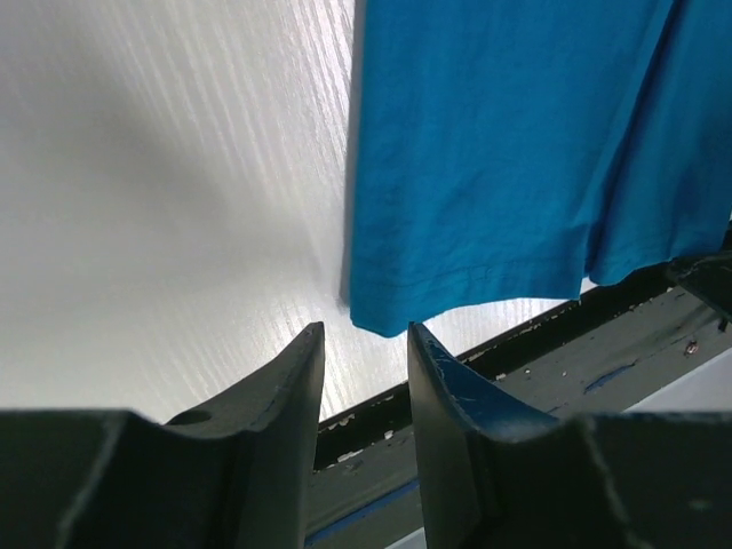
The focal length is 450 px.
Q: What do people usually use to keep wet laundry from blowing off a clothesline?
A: Clothes pegs
Q: Can you tell me which is farther away, the surface at (x=682, y=214) or the surface at (x=195, y=403)?
A: The surface at (x=682, y=214).
Q: What's the depth to the spot located at (x=492, y=149) (metres)? No need to be exact.
A: Approx. 0.18 m.
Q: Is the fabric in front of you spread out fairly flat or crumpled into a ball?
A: It is spread out fairly flat, with a fold towards the right.
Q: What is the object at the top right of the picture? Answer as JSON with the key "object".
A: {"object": "blue cloth"}
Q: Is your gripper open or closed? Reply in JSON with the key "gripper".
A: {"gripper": "open"}
Q: Can you measure the surface at (x=97, y=222) to the surface at (x=682, y=214) (metres)? No need to be exact.
A: Approx. 0.28 m.
Q: The surface at (x=461, y=248) — depth (metres)? No need to be exact.
A: Approx. 0.20 m.
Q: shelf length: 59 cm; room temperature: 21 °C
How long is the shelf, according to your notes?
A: The shelf is 59 cm long.
